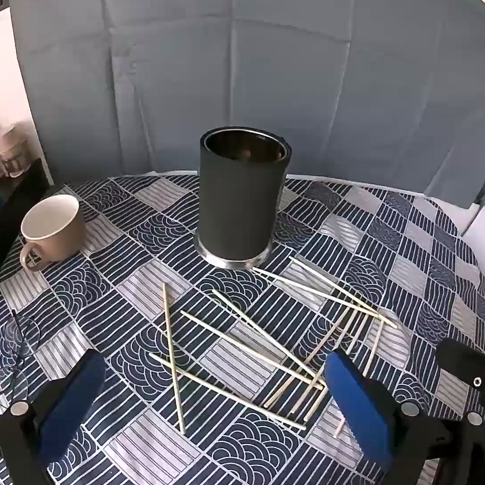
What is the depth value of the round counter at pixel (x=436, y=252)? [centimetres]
43.2cm.

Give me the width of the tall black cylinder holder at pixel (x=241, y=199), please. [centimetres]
9.8cm.

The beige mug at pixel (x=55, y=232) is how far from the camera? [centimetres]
32.0cm.

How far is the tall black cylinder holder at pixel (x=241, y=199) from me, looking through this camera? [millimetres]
297mm.

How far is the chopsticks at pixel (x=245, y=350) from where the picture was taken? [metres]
0.302m.

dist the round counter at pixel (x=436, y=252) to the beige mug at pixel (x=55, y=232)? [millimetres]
691mm.

